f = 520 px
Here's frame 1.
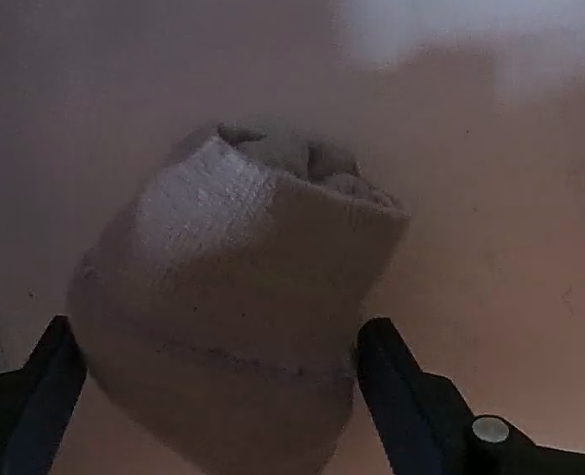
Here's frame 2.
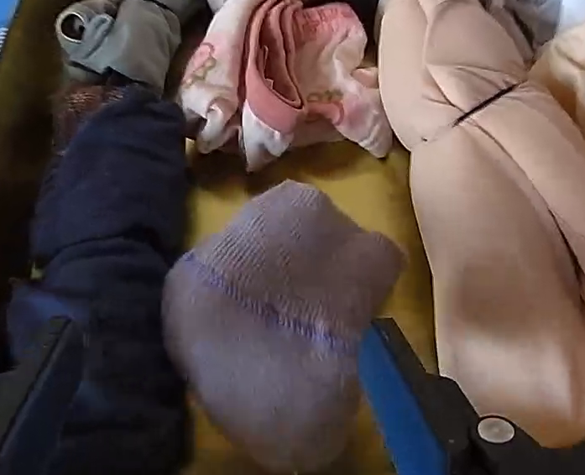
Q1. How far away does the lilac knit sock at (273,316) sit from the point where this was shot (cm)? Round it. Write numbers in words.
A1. fourteen centimetres

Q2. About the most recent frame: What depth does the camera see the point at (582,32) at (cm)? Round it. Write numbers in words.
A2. seventeen centimetres

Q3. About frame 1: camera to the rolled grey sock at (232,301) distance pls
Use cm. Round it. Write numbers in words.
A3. ten centimetres

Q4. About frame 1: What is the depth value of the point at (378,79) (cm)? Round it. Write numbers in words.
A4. thirteen centimetres

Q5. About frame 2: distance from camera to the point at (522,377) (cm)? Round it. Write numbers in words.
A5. fourteen centimetres

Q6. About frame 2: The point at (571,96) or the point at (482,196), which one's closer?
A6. the point at (482,196)

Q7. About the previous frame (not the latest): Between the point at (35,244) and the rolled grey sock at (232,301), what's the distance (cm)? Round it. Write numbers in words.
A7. seven centimetres

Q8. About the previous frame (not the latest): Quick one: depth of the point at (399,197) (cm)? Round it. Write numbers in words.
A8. fourteen centimetres

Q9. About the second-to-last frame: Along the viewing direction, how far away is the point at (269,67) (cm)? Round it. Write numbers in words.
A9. thirteen centimetres

